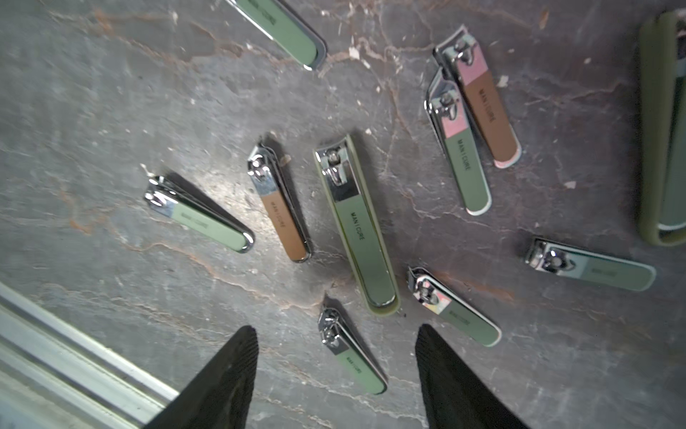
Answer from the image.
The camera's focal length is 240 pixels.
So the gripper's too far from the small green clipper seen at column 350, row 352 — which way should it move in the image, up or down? down
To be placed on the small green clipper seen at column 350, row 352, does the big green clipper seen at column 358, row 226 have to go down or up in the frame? down
